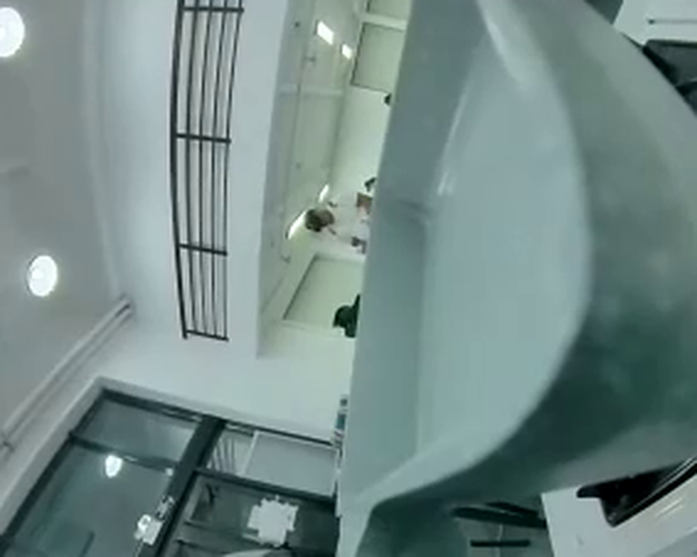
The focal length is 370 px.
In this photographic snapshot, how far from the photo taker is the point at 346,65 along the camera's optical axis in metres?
5.322

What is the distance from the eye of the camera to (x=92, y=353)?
4.831m

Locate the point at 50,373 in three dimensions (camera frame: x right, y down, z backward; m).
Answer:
(-4.004, 1.036, -4.164)

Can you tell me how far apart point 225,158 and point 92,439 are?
4048mm

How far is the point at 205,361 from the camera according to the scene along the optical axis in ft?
17.341

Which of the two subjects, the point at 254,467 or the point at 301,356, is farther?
the point at 301,356

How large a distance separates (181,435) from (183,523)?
1.300 m

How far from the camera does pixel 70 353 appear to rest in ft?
14.519

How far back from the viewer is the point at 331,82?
513.7 centimetres

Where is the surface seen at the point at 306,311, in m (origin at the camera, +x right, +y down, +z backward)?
(-0.717, 0.552, -6.360)

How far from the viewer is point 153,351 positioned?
525.5cm

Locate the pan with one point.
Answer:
(545, 240)

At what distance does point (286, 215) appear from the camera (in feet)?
17.663

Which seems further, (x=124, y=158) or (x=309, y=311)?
(x=309, y=311)

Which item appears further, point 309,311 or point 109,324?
point 309,311

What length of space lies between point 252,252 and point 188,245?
938 mm

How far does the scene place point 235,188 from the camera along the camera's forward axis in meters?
4.501

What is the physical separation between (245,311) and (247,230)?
1.260 m
